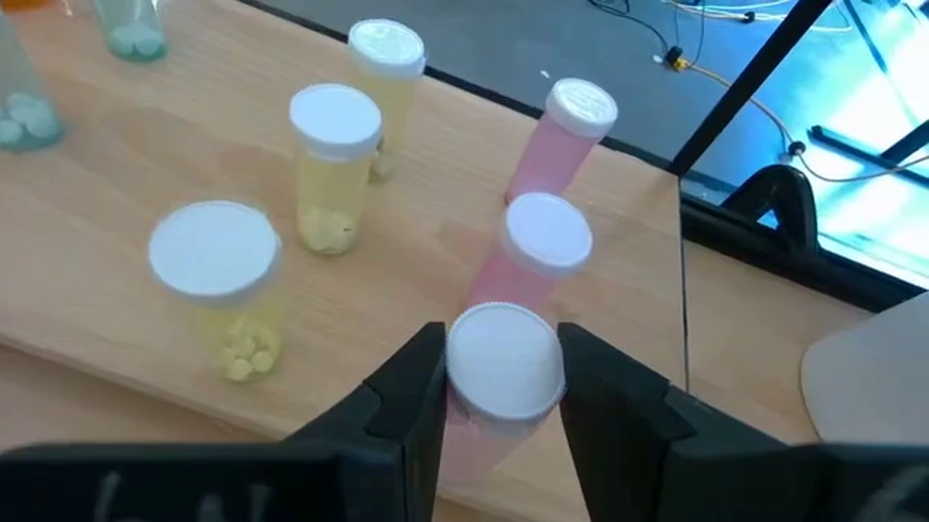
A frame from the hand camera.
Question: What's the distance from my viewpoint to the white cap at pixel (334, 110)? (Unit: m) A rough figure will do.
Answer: 0.13 m

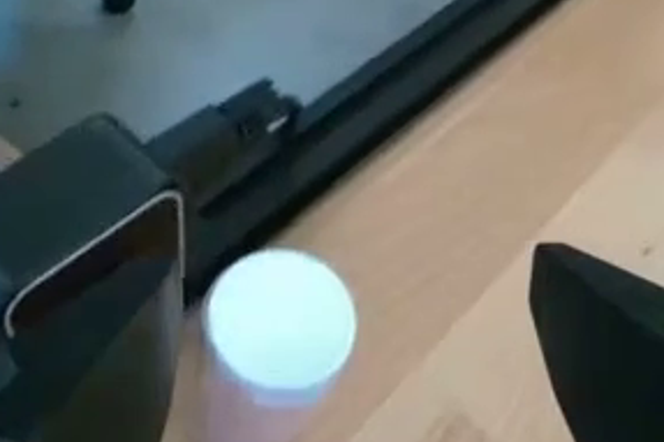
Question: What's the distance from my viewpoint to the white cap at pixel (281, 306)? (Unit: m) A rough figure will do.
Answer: 0.13 m

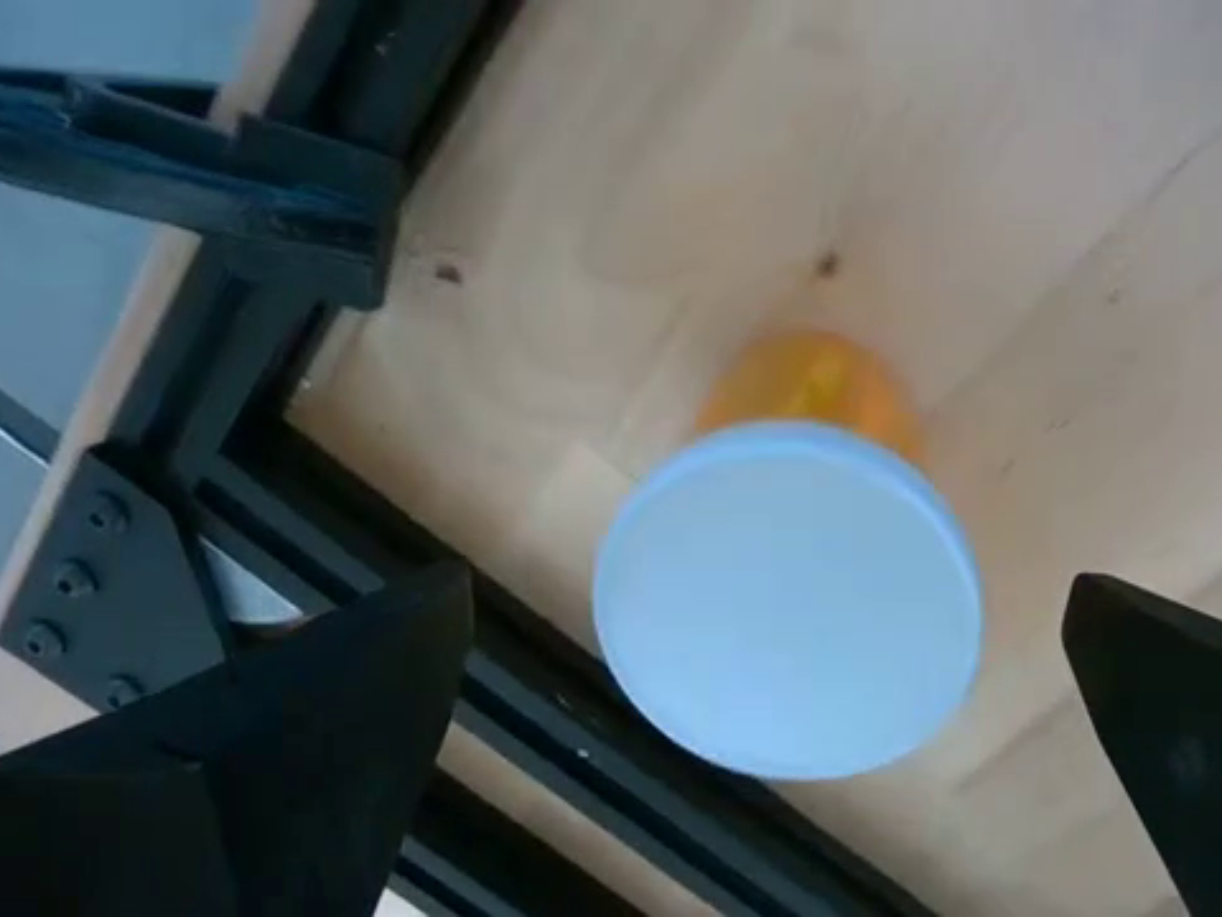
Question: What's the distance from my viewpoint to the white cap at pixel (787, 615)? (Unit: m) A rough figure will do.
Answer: 0.09 m

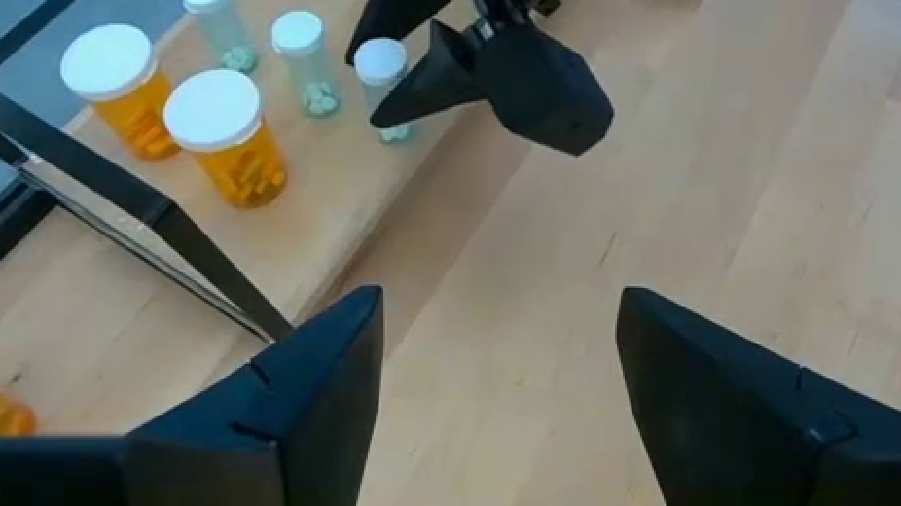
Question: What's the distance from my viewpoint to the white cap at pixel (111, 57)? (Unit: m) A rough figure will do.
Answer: 0.32 m

